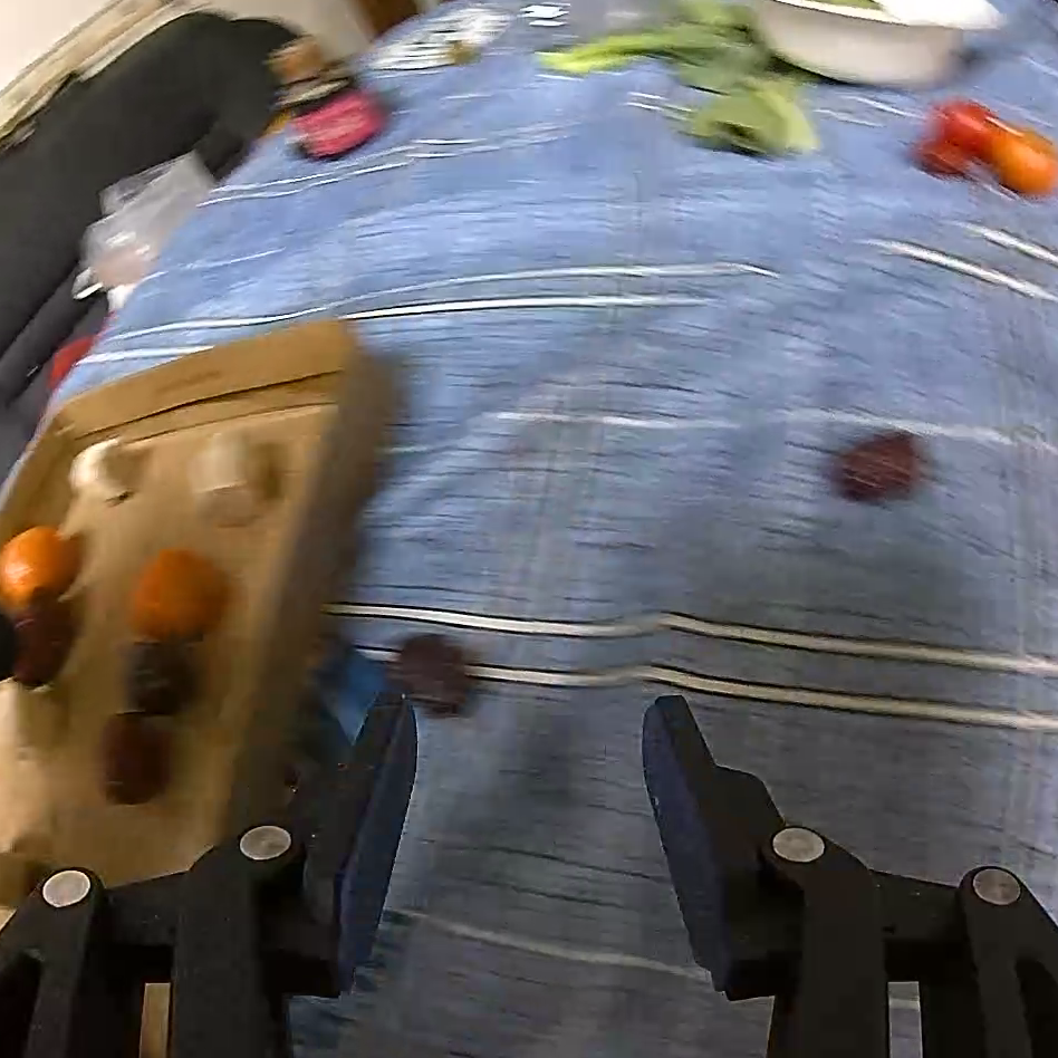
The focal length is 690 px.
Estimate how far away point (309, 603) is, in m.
0.196
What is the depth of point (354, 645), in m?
0.207
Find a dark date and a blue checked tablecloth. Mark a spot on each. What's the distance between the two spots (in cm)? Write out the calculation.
Dark date: pixel (435, 674), depth: about 17.9 cm
Blue checked tablecloth: pixel (759, 546), depth: about 18.0 cm
Offset in the image plane: about 9.4 cm
Depth offset = 18.0 - 17.9 = 0.1 cm
Total distance = sqrt(offset in the image plane^2 + depth offset^2) = sqrt(9.4^2 + 0.1^2) = 9.4 cm
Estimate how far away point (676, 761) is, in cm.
9.6
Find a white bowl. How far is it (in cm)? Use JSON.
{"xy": [854, 27], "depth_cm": 23.0}
